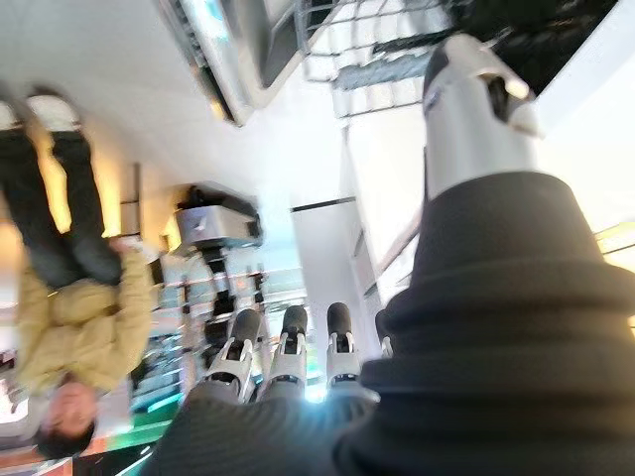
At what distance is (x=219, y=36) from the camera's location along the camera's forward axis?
38.5cm

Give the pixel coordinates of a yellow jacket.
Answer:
[73,318]

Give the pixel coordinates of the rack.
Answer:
[368,39]

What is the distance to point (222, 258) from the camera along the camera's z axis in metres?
2.04
